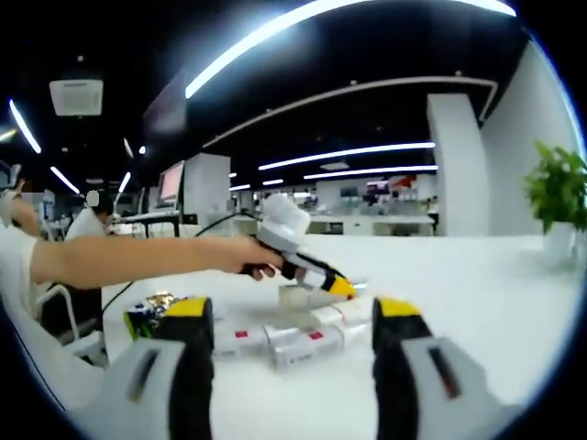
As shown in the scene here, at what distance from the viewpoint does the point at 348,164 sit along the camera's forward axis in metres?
4.96

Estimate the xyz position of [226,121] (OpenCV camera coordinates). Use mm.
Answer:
(-1352, -1973, 3413)

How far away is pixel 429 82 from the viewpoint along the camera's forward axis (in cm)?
167.2

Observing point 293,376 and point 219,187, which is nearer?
point 293,376

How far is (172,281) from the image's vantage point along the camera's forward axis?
41.0 centimetres

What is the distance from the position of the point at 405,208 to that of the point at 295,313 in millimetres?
3755

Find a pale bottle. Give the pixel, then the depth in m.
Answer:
[298,295], 0.291 m

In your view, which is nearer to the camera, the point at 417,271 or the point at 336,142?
the point at 417,271

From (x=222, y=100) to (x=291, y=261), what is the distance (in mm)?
3419

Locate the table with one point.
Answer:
(477, 302)

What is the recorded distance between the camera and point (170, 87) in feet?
2.10

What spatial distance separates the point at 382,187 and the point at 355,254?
4.58 metres

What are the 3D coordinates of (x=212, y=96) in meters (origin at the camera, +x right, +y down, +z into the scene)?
(-1.332, -2.022, 2.539)

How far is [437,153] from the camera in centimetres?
221.7

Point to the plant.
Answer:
(558, 197)

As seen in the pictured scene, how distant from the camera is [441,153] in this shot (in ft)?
6.42

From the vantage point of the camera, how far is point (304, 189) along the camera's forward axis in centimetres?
505.7

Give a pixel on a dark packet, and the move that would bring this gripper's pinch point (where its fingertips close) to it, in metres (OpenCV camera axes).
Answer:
(147, 317), offset (-0.253, 0.111, 0.092)

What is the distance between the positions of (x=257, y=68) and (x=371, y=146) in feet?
10.88

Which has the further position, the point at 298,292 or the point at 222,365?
the point at 298,292

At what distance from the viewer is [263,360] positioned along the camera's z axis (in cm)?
17.8
